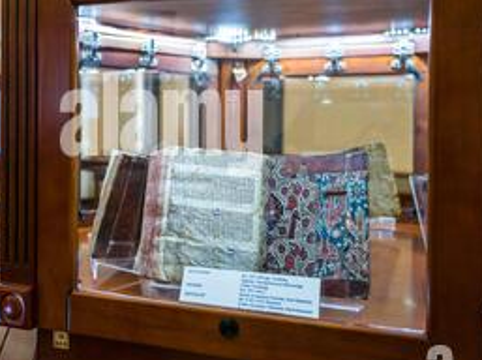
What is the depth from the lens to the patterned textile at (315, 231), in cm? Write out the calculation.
Opposite edges: (324, 153), (324, 296)
Real span parallel to the image plane ≈ 16.1 cm
Span in pixels = 296 − 153 = 143 px
Focal length ≈ 660 px
Depth = focal length × real span ÷ span in pixels = 660 × 16.1 ÷ 143 = 74.3 cm
